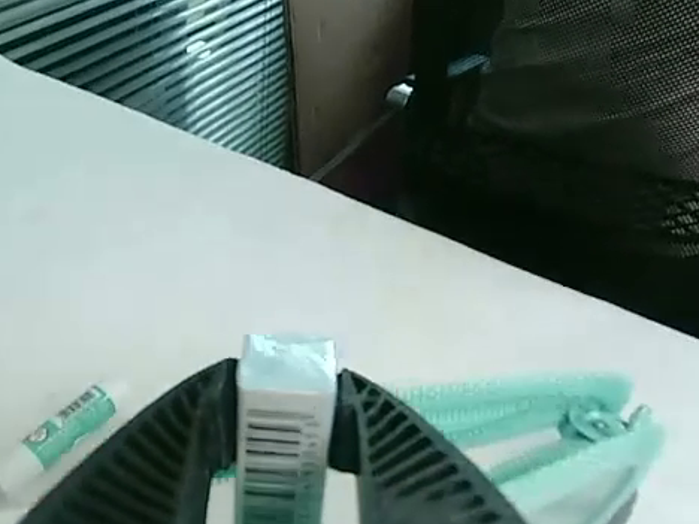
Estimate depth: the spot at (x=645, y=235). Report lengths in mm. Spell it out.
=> seven hundred forty-four millimetres
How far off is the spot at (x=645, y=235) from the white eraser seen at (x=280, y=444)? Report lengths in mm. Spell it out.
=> seven hundred two millimetres
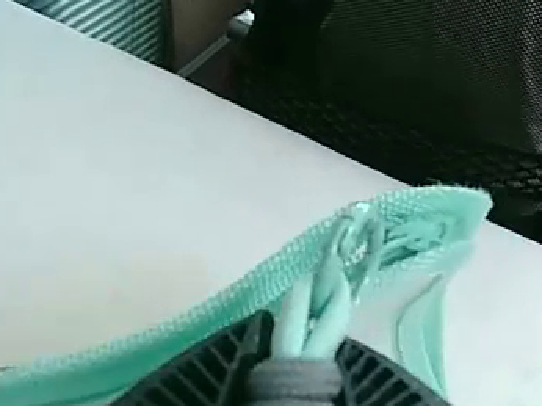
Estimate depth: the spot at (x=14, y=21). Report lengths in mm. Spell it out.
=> six hundred twenty millimetres
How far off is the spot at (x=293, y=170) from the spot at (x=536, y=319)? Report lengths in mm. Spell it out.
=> two hundred thirteen millimetres
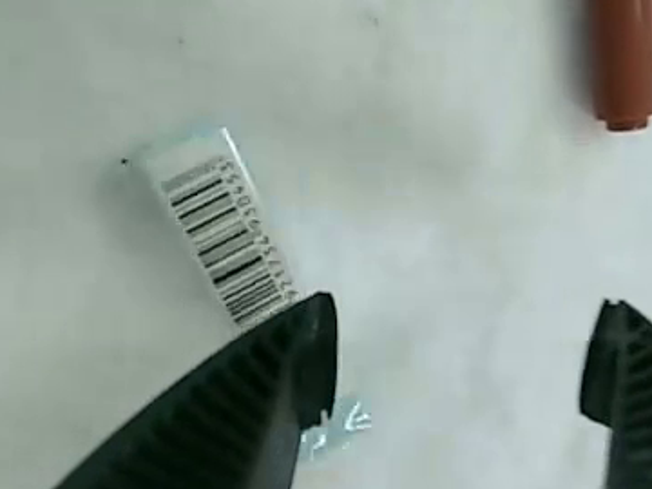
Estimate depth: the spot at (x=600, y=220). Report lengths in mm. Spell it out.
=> one hundred seventy-two millimetres
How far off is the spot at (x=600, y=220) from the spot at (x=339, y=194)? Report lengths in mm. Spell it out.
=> fifty-eight millimetres
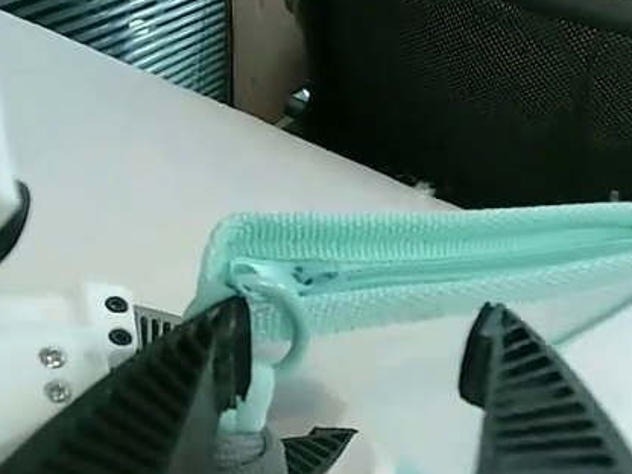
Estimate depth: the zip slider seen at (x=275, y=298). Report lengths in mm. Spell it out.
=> one hundred forty-seven millimetres
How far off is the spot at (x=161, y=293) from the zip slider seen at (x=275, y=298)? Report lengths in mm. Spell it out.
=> two hundred eighty-one millimetres
